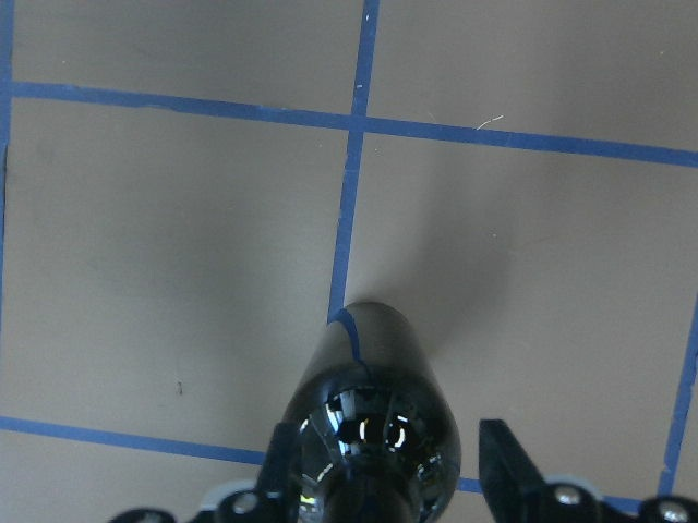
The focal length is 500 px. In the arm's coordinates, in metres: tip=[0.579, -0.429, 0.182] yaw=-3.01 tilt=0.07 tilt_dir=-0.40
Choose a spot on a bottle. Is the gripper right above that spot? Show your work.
Bottle: pixel (366, 402)
Going straight down, the gripper lands at: (389, 417)
Gap right in the picture ≈ -0.009 m
Gap up in the picture ≈ 0.004 m
Picture right, in the arm's axes = (cos(yaw), sin(yaw)) = (cos(-3.01), sin(-3.01)) = (-0.991, -0.131)
Picture up, in the arm's axes = (-sin(yaw), cos(yaw)) = (0.131, -0.991)
Move = gap right × picture right + gap up × picture up = -0.009 × (-0.991, -0.131) + 0.004 × (0.131, -0.991) = (0.009, -0.003) m
New position = tip + move = (0.579, -0.429) + (0.009, -0.003) = (0.588, -0.432) m
Distance to move = √(0.009² + (-0.003)²) = 0.009 m
Lined up (within 0.02 m)? 0.009 < 0.02, so yes
